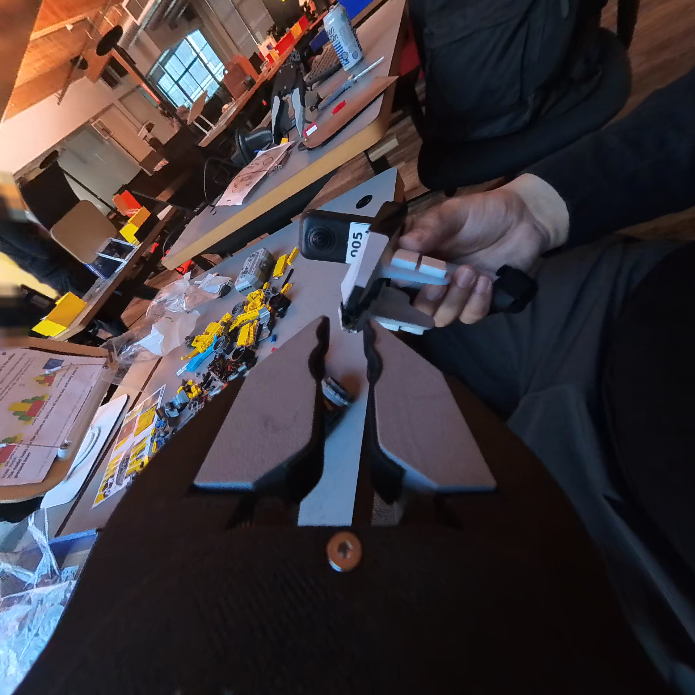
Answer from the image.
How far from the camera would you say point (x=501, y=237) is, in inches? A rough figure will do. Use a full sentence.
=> Seen from the camera, point (x=501, y=237) lies at a depth of 9 in.
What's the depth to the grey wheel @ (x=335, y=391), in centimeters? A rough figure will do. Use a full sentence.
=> The distance between the lens and the grey wheel @ (x=335, y=391) is 28 cm.
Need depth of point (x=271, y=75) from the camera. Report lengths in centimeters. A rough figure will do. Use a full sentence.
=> From the lens, point (x=271, y=75) is about 319 cm away.
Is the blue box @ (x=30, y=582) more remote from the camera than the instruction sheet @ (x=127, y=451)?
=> no
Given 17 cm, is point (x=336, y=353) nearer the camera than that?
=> no
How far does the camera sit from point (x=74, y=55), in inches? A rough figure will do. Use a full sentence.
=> The camera sees point (x=74, y=55) at a depth of 186 in.
